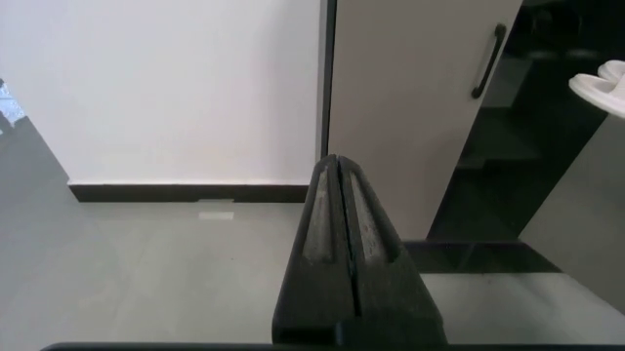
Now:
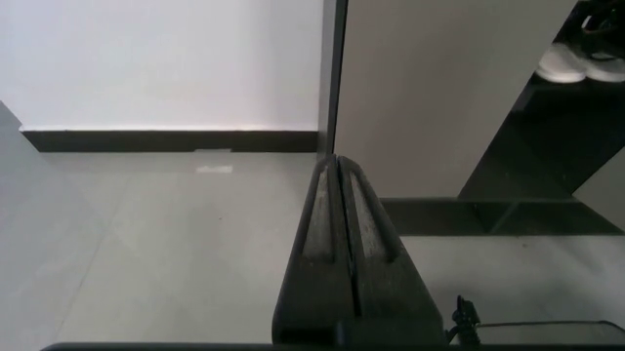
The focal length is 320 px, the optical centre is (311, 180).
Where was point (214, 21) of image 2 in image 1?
[234, 104]
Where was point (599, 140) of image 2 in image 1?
[531, 194]
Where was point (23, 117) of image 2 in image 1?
[72, 173]
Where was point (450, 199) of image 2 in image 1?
[420, 240]
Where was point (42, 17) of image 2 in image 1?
[105, 101]
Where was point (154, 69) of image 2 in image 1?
[184, 137]
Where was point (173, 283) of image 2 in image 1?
[192, 313]
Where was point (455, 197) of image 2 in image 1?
[424, 238]
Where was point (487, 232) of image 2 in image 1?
[456, 269]
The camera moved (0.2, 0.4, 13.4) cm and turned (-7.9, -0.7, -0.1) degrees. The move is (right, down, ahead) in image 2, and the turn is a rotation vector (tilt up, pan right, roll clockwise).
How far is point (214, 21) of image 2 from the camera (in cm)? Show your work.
Same point in image 1: (234, 104)
Lens distortion: small
With the camera's turn undone = (234, 104) rotated by (7.9, 0.7, 0.1) degrees = (235, 56)
Parallax in y = 56 - 21 = 35 px
Pixels from centre = 56 - 180 = -124 px
Depth = (focal length * move down - pixels from centre * move ahead) / parallax = (320 * 0.4 - (-124) * 13.4) / 35 = (128 - (-1661.6)) / 35 = 1789.6 / 35 = 51.1 cm
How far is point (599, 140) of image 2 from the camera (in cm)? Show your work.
Same point in image 1: (531, 194)
Lens distortion: small
With the camera's turn undone = (531, 194) rotated by (7.9, 0.7, 0.1) degrees = (538, 150)
Parallax in x = 538 - 599 = -61 px
Pixels from centre = 538 - 311 = 227 px
Depth = (focal length * move right - pixels from centre * move ahead) / parallax = (320 * 0.2 - 227 * 13.4) / (-61) = (64 - 3041.8) / (-61) = -2977.8 / (-61) = 48.8 cm
